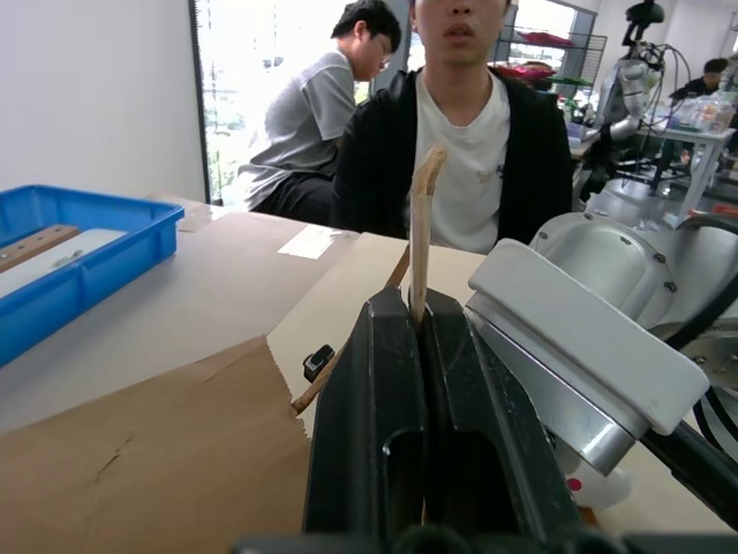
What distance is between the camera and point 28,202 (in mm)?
616

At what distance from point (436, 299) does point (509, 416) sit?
0.079ft

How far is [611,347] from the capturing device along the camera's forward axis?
4.05 inches

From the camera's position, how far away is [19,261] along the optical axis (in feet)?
1.603

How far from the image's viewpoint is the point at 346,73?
1435mm

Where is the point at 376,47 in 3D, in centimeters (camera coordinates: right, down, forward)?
(3.5, -77.4, 151.9)

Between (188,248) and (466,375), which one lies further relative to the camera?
(188,248)

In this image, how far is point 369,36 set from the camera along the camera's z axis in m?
1.498

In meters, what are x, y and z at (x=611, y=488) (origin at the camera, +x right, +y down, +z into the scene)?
(0.150, 0.129, 0.276)

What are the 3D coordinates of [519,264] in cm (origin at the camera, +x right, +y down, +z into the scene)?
(3.8, -0.3, 11.4)

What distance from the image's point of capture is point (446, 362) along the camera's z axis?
0.067 meters

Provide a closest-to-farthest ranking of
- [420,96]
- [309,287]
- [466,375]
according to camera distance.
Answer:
[466,375] → [309,287] → [420,96]

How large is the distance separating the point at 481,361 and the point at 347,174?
3.012 ft

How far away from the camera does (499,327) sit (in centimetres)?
11.4

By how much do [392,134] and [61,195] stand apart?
57.7cm

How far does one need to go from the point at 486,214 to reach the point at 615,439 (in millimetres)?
904

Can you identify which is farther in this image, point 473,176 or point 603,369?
point 473,176

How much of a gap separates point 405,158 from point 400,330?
0.888 metres

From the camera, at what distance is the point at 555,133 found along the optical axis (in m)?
0.918

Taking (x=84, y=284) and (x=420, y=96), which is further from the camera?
(x=420, y=96)

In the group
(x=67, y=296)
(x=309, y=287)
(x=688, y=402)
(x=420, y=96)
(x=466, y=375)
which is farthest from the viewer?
(x=420, y=96)

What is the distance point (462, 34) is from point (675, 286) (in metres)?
0.762

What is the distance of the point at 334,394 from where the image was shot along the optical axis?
6.6 cm
